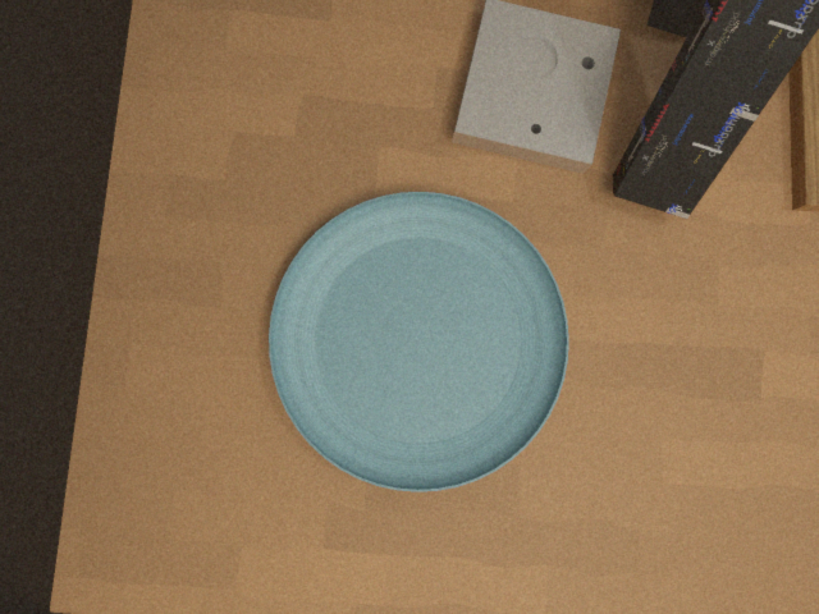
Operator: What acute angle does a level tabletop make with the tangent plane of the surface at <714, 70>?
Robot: about 51 deg
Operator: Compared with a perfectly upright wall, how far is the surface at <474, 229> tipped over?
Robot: about 69 deg
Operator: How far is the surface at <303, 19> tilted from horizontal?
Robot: about 0 deg
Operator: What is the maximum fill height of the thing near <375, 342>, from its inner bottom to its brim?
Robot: about 16 mm
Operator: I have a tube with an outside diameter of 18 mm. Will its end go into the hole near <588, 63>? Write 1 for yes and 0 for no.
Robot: 0
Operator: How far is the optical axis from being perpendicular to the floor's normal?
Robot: about 84 deg
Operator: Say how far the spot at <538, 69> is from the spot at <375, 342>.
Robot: about 217 mm
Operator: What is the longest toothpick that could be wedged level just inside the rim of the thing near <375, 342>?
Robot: about 192 mm
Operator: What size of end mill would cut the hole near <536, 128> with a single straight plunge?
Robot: about 7 mm
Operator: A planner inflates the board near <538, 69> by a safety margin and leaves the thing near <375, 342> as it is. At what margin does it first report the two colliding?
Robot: about 43 mm
